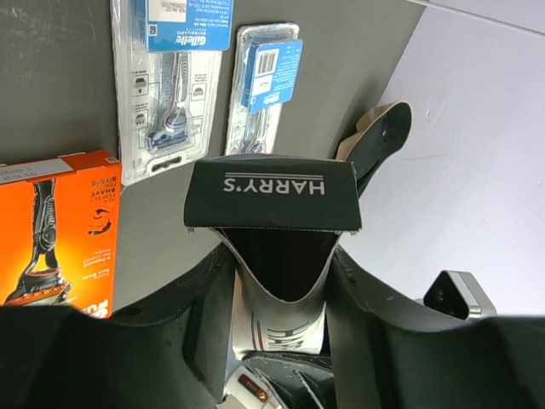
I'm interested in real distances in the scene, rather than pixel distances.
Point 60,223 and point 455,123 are 82 cm apart.
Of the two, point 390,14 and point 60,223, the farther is point 390,14.
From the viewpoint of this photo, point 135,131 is 27 cm away.
